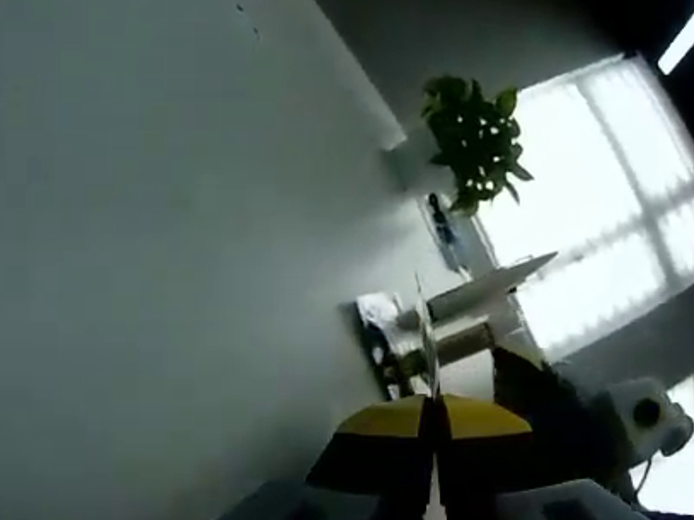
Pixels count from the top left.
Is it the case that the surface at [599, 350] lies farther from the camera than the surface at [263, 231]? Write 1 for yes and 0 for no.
1
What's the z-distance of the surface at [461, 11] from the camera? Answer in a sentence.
Looking through the camera, the surface at [461, 11] is about 2.08 m away.
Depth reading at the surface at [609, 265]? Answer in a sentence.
The surface at [609, 265] has a depth from the camera of 1.89 m.
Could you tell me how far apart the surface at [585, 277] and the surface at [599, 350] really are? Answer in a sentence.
The direct distance between the surface at [585, 277] and the surface at [599, 350] works out to 0.51 m.
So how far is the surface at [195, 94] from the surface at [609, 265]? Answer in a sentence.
The distance separating the surface at [195, 94] and the surface at [609, 265] is roughly 2.46 m.
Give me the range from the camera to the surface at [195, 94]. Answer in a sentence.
The distance from the camera to the surface at [195, 94] is 0.20 m.
